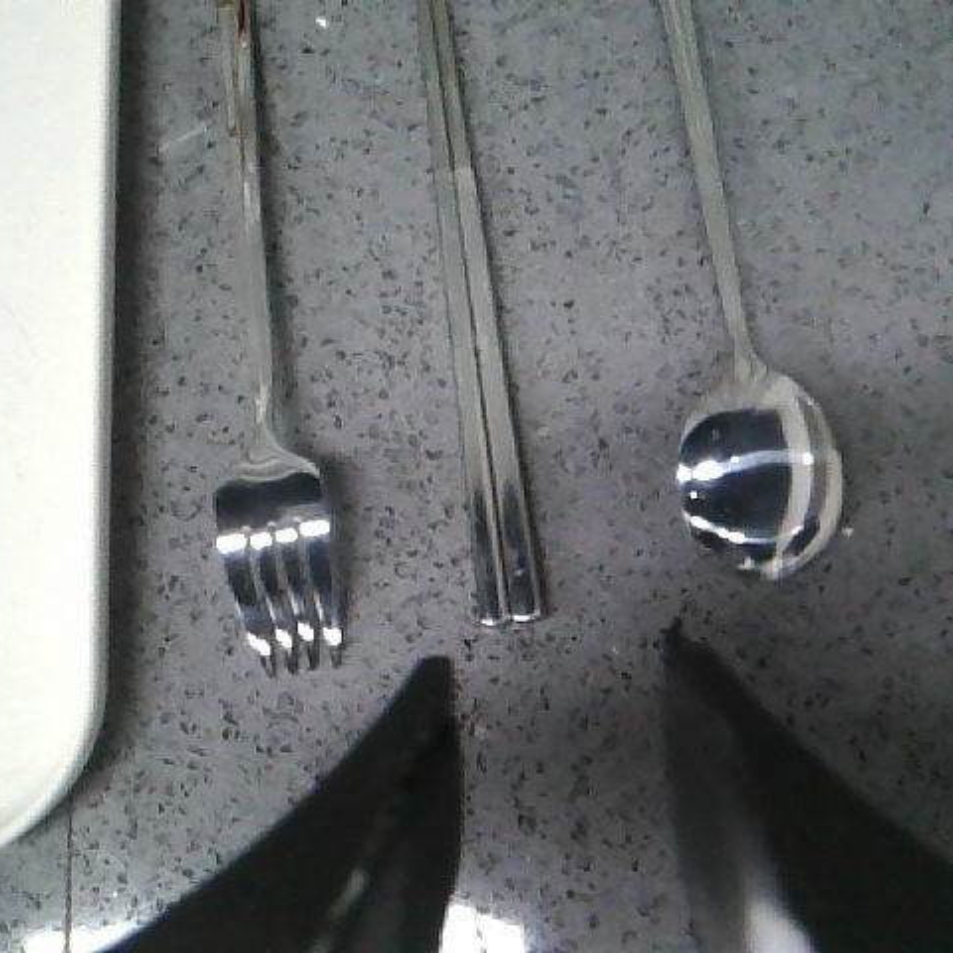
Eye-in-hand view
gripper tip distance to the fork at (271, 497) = 12.0 centimetres
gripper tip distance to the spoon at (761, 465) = 11.5 centimetres
